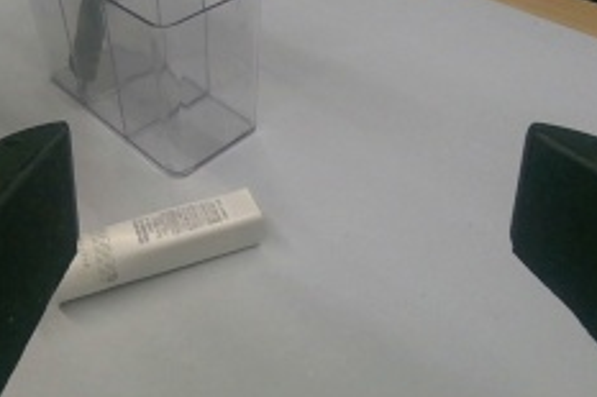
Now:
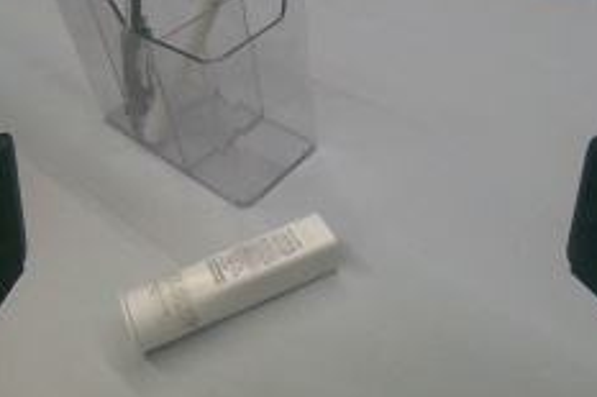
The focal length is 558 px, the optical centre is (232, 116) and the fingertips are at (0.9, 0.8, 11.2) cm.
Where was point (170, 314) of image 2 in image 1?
[90, 267]
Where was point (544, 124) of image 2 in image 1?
[470, 130]
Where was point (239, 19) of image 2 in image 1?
out of view
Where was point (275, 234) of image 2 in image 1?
[203, 203]
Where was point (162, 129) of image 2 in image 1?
[107, 93]
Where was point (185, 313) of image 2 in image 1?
[105, 268]
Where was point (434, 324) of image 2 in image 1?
[342, 302]
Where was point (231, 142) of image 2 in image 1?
[173, 114]
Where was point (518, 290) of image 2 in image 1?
[425, 279]
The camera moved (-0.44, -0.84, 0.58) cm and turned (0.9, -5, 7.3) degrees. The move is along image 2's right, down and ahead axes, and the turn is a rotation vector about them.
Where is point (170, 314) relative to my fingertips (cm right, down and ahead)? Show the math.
Same point in image 1: (90, 267)
Lens distortion: small
Without the rotation = (90, 267) rotated by (-0.9, 5, -7.3) degrees = (161, 287)
Shift in y = 287 - 314 = -27 px
Pixels from centre = 287 - 116 = 171 px
Depth = (focal length * move down - pixels from centre * move ahead) / shift = (558 * (-0.84) - 171 * 0.58) / (-27) = (-468.72 - 99.18) / (-27) = -567.9 / (-27) = 21.0 cm
Right of the camera = (x - centre x) * depth / focal length = (170 - 232) * 21.0 / 558 = -2.3 cm
Down from the camera = (y - centre y) * depth / focal length = (314 - 116) * 21.0 / 558 = 7.5 cm
Offset = (right, down, depth) - fingertips = (-2.3, 7.5, 21.0) - (0.9, 0.8, 11.2) = (-3.2, 6.7, 9.8) cm
Between the fingers? no
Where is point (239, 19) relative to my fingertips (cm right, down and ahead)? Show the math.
Same point in image 1: out of view, so can't triangulate
Depth by eye ~ 27.6 cm
Right of the camera = (x - centre x) * depth / focal length = (239 - 232) * 27.6 / 558 = 0.3 cm
Down from the camera = (y - centre y) * depth / focal length = (19 - 116) * 27.6 / 558 = -4.8 cm
Offset = (right, down, depth) - fingertips = (0.3, -4.8, 27.6) - (0.9, 0.8, 11.2) = (-0.6, -5.6, 16.4) cm
Between the fingers? no
